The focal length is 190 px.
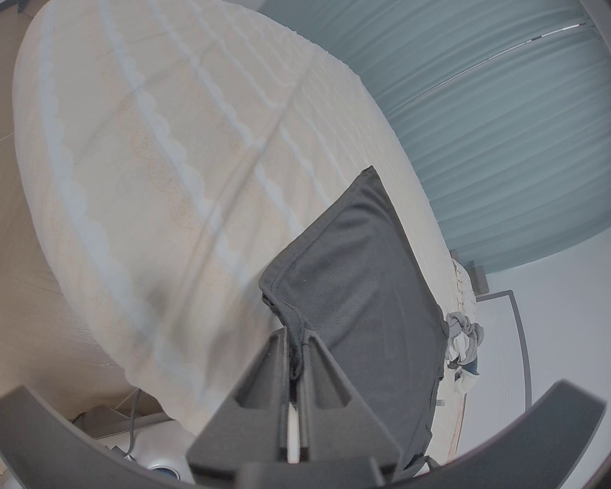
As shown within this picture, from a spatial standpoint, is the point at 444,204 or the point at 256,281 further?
the point at 444,204

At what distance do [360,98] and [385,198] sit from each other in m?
0.614

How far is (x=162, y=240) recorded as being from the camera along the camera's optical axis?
0.334ft

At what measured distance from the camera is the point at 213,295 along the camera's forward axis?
11.8 centimetres

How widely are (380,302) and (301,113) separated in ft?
0.965

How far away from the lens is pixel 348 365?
0.169 metres

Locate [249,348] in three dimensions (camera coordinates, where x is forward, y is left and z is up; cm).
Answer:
(12.5, 3.8, -7.4)

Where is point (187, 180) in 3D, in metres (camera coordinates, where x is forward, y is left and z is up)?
(0.120, 0.084, 0.045)

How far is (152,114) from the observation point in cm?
10.5

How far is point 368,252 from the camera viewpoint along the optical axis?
0.253 m

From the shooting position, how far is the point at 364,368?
0.610ft

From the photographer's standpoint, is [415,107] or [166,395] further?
[415,107]

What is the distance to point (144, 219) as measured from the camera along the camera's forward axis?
0.096 meters

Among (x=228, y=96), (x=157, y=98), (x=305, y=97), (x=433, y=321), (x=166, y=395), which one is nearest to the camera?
(x=166, y=395)

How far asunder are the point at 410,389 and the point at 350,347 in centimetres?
19.4

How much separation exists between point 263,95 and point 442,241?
126.9 centimetres

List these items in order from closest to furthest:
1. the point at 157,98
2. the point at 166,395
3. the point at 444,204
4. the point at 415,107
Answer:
the point at 166,395
the point at 157,98
the point at 415,107
the point at 444,204

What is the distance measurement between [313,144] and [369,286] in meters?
0.207

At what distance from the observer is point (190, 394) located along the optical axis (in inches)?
3.56

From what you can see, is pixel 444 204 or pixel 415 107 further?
pixel 444 204

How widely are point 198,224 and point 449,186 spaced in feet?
5.983

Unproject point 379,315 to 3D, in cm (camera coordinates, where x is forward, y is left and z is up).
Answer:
(23.1, -9.3, -8.9)

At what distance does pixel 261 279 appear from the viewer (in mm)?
142
